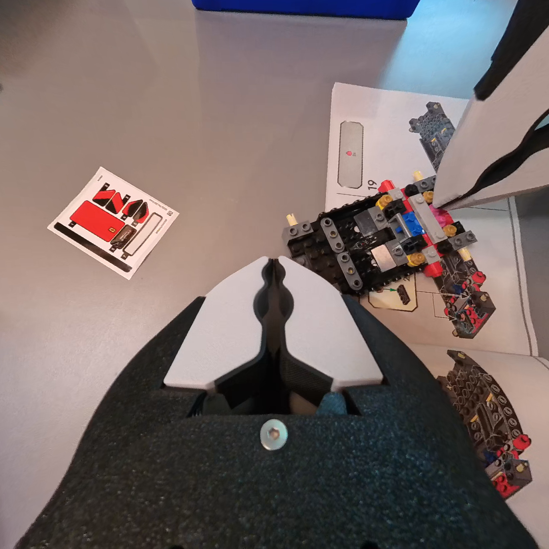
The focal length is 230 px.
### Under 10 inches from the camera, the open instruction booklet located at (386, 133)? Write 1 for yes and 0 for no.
1

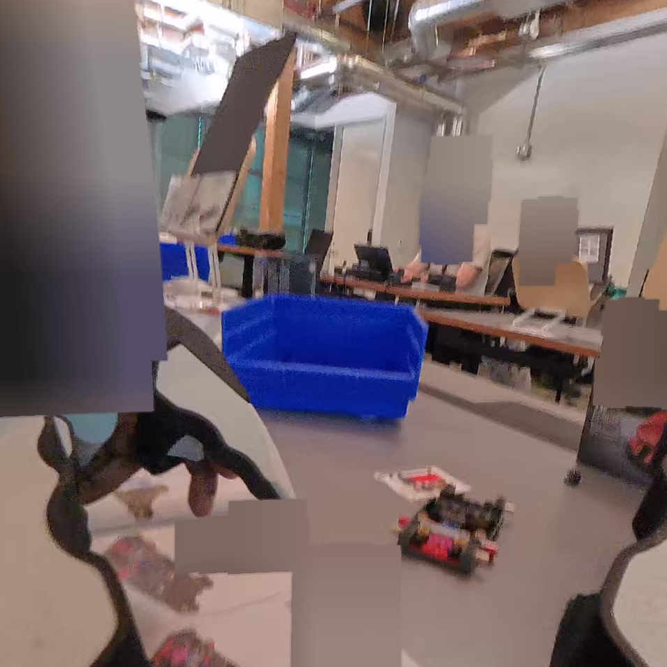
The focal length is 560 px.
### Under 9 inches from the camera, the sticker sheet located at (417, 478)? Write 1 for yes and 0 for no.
0

